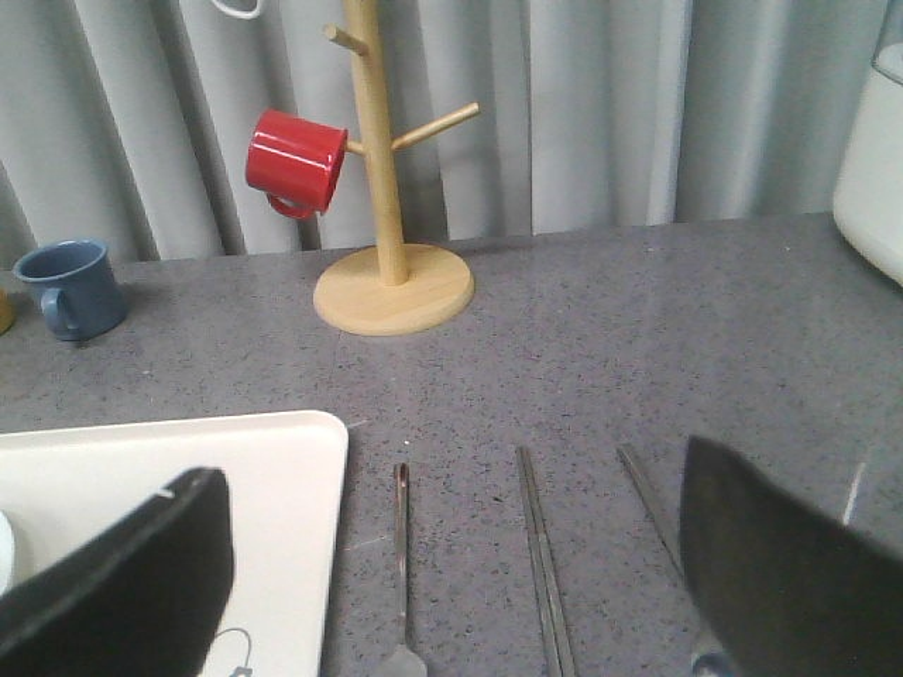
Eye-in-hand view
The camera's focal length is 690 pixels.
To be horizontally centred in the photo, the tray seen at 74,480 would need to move right.
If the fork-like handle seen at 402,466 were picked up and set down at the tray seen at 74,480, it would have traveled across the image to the left.
